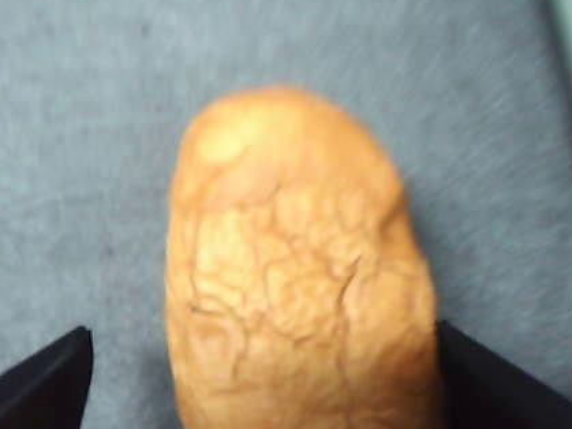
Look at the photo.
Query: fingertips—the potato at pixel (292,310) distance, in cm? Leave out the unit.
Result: 2.4
